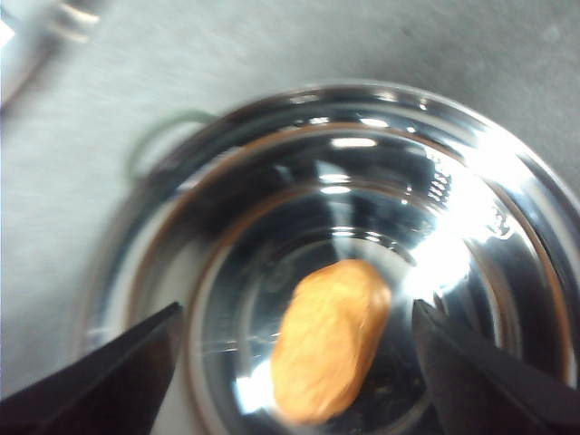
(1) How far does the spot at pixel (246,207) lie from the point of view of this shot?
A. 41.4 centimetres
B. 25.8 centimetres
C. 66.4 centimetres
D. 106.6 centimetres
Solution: B
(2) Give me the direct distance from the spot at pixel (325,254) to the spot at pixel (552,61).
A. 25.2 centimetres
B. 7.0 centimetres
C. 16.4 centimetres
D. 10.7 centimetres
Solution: A
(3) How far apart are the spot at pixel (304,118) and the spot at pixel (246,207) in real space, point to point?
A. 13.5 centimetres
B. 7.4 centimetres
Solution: B
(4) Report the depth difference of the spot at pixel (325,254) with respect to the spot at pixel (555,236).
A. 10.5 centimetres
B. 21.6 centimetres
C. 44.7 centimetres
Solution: A
